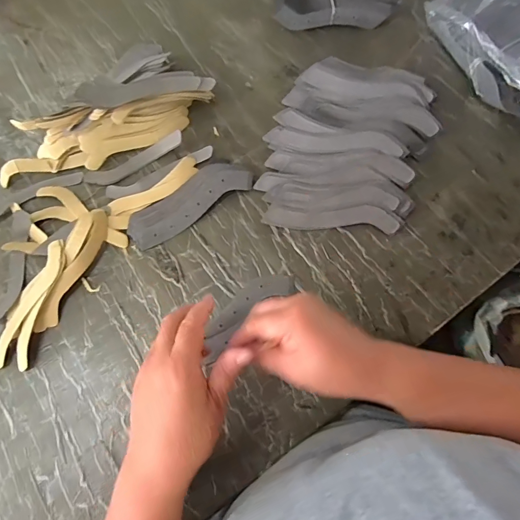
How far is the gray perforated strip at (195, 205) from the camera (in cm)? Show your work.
Edges: (131, 240), (245, 169)
Real span ≈ 17.0 cm
Span in pixels = √((245 - 131)² + (240 - 169)²) = 134 px
Focal length ≈ 370 px
Depth = focal length · real span / span in pixels = 370 · 17.0 / 134 = 46.9 cm
